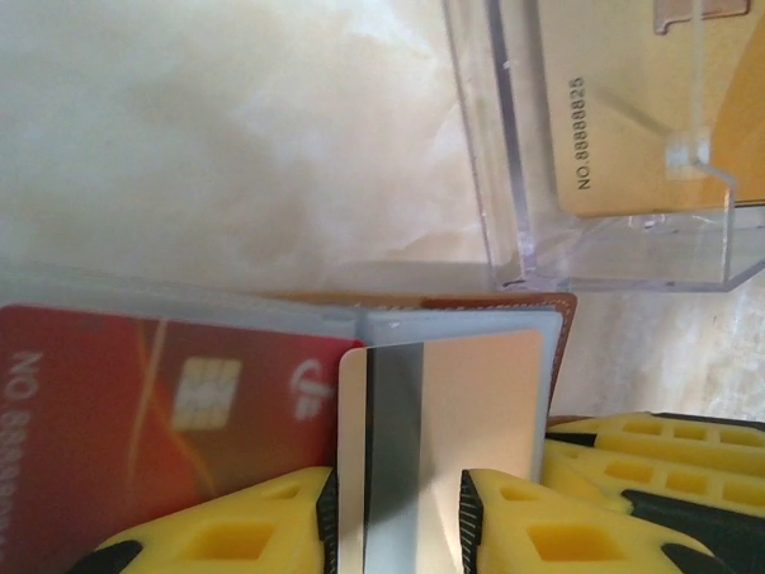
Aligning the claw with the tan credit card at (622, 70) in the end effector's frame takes 45 mm right and 71 mm up.
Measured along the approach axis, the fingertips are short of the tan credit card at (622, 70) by 43 mm.
